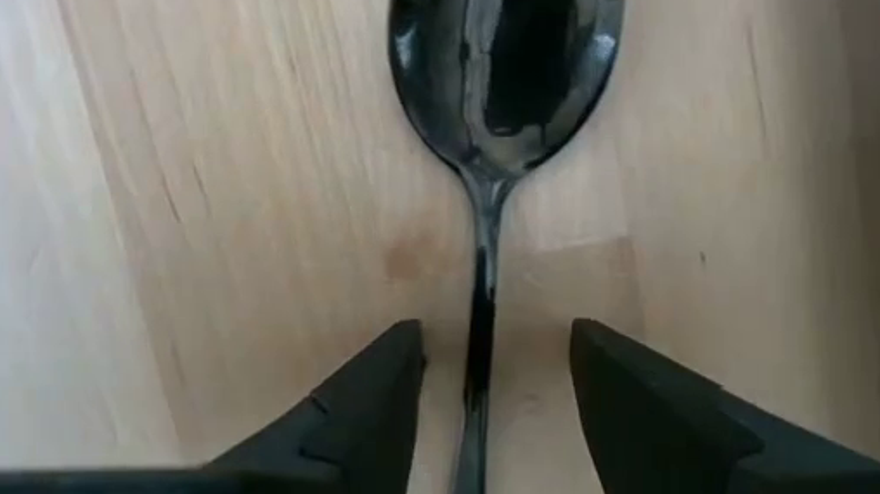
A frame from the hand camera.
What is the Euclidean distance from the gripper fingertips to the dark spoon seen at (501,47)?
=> 6 centimeters.
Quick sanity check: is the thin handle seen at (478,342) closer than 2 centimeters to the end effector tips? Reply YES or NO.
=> YES.
